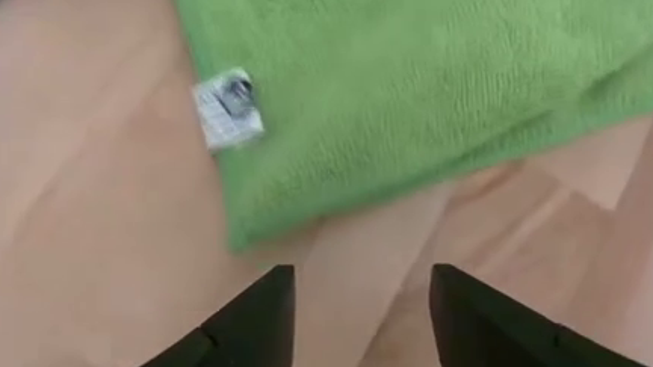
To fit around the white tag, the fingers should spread 16 mm.
